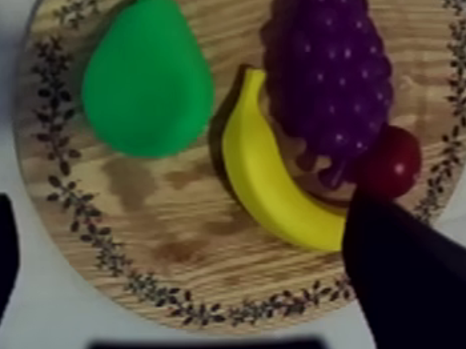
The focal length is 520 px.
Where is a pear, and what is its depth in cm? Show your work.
Location: (145, 83)
Endpoints: (116, 149), (187, 23)
Apparent size = sqrt((187 - 116)^2 + (149 - 23)^2) = 145 px
True size: about 7.7 cm
Distance = focal length * true size / apparent size = 520 * 7.7 / 145 = 27.6 cm
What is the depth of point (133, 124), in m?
0.266
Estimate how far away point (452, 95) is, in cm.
34.4
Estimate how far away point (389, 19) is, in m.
0.325
